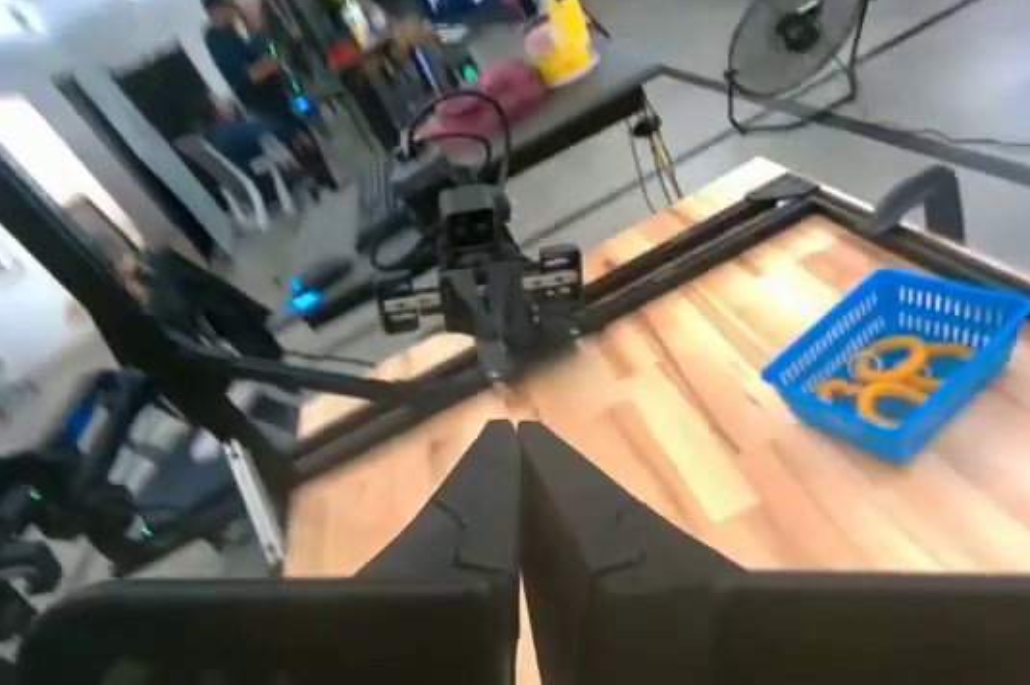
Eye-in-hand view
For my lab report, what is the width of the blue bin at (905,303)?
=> Approx. 16 cm
